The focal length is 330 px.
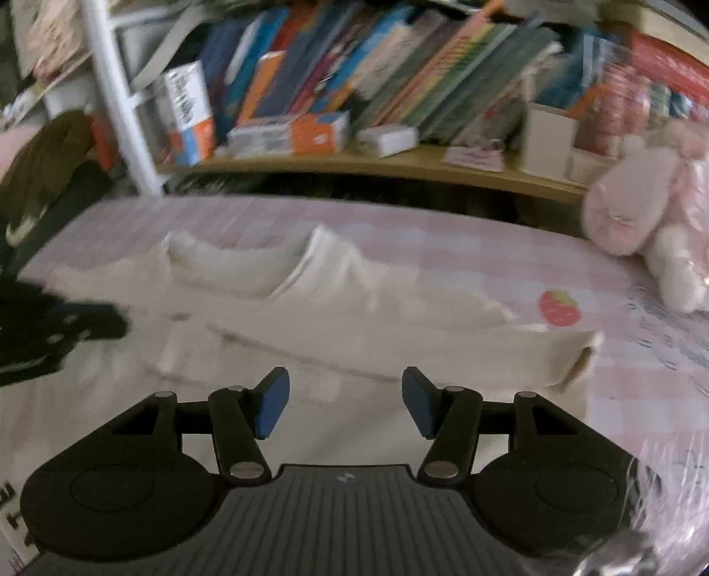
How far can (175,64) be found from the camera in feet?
1.13

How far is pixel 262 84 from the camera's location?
0.36 metres

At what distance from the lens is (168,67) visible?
341mm

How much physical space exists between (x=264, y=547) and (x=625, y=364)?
248mm

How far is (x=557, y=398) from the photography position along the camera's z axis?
0.16 metres

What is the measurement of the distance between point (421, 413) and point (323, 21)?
401mm

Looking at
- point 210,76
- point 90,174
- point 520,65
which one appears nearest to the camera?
point 520,65

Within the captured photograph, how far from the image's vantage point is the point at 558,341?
16.7 centimetres

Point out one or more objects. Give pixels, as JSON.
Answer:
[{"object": "dark garment", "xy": [40, 195]}, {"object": "pink plush toy", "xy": [643, 213]}]

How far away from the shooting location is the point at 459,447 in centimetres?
6.2

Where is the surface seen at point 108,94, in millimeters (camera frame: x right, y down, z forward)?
(-342, -295, 329)

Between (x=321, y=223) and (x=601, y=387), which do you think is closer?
(x=601, y=387)

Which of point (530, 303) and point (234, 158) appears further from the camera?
point (234, 158)

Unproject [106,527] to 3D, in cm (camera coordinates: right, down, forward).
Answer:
(-3.8, 3.7, 3.3)

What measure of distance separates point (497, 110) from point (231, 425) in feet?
1.24

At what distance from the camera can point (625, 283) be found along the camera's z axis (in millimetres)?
220

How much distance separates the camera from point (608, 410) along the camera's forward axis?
0.15m

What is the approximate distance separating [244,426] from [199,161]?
0.43 meters
